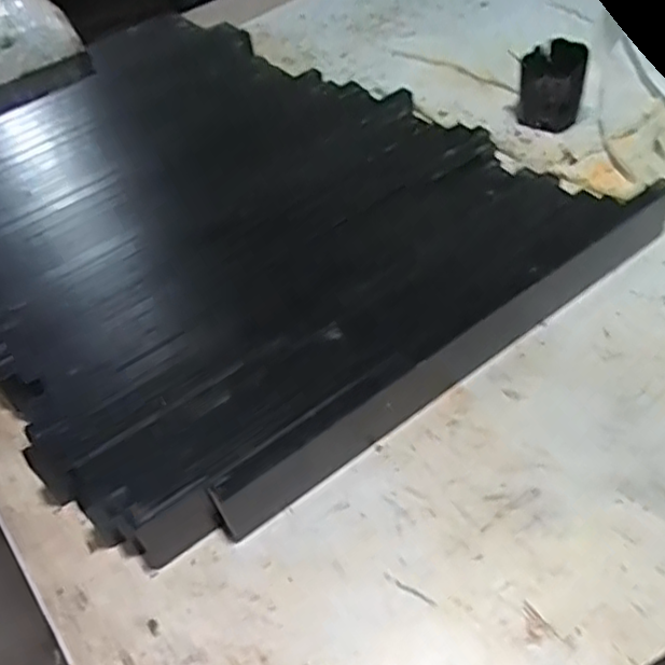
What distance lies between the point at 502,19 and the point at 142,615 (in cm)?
70.1

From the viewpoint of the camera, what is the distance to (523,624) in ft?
1.216

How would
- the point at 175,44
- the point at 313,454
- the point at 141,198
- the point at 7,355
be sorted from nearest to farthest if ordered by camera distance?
the point at 313,454, the point at 7,355, the point at 141,198, the point at 175,44

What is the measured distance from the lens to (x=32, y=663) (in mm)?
1373

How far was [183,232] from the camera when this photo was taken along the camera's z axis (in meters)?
0.544

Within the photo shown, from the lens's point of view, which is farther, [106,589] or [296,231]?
[296,231]

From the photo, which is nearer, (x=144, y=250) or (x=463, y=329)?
(x=463, y=329)

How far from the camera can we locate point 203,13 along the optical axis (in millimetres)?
855

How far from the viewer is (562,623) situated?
1.212ft

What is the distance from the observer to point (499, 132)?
2.060 feet

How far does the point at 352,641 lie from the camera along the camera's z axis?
37.5 cm

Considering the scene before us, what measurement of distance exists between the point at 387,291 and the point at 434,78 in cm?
34.3

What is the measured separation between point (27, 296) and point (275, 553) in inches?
10.42

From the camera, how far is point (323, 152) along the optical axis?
1.893ft

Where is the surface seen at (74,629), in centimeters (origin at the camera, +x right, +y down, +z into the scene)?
(-14.5, 16.8, 40.2)

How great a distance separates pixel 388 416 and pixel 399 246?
0.412 ft

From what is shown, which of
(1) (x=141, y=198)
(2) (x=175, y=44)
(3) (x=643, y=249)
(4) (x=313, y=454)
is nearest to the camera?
(4) (x=313, y=454)

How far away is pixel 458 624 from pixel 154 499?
17.9cm

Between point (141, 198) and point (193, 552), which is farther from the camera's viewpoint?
point (141, 198)

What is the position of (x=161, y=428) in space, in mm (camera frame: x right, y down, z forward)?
(-103, 58, 424)

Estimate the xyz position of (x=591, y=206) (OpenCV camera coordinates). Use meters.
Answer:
(0.187, -0.091, 0.497)

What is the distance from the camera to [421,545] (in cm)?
40.5

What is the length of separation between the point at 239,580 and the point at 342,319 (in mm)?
169
